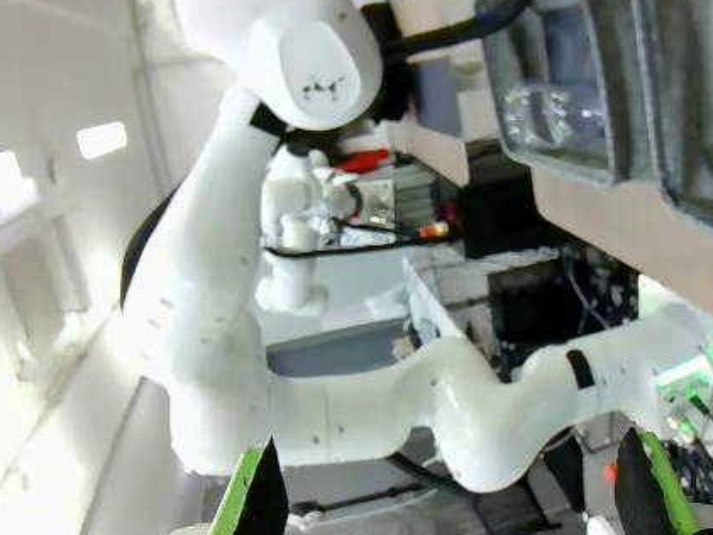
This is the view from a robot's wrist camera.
Q1. Which of pixel (629, 129) and pixel (2, 303) is at the front, depth-wise?
A1. pixel (629, 129)

Q2. What's the depth of pixel (468, 188) in this frame?
A2. about 1.82 metres

Q3. Estimate how far pixel (34, 78) lies from pixel (82, 166) in the physical scene.
A3. about 0.70 metres

Q4. What distance separates pixel (158, 41) from the camera?
A4. about 5.52 metres

Q5. the depth at pixel (34, 78)?
A5. about 3.17 metres

Q6. Under 3 metres from the camera, pixel (82, 166)? Reply YES or NO.
A6. NO

Q7. Tell me the distance between the camera and pixel (119, 200).
A7. about 4.27 metres

Q8. how far apart pixel (158, 41) and pixel (468, 188)
A8. about 4.74 metres

